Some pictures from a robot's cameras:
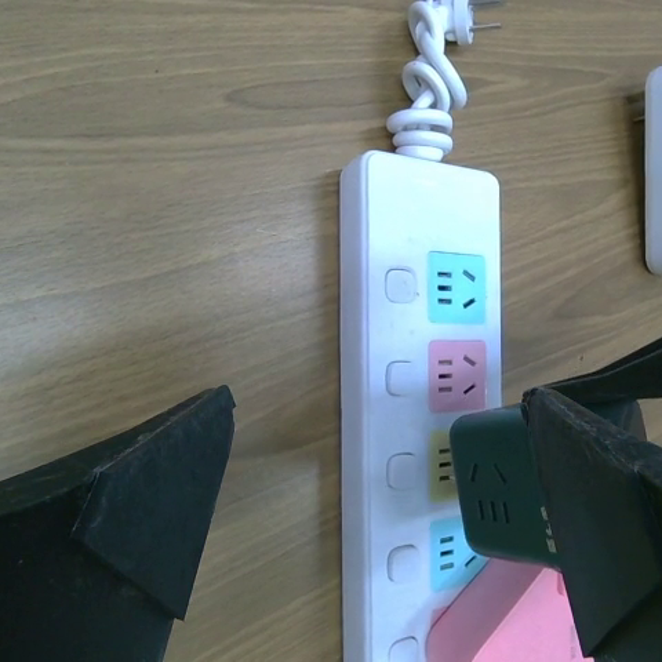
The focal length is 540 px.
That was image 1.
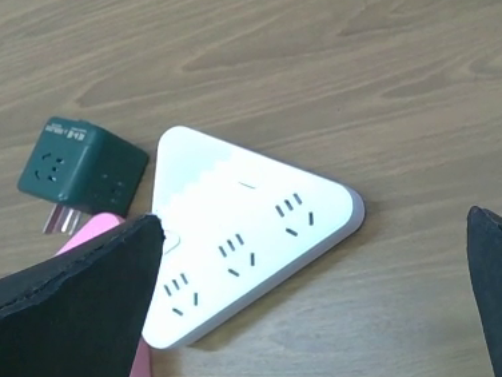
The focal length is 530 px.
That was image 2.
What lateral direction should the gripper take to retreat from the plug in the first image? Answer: left
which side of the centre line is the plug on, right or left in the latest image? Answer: left
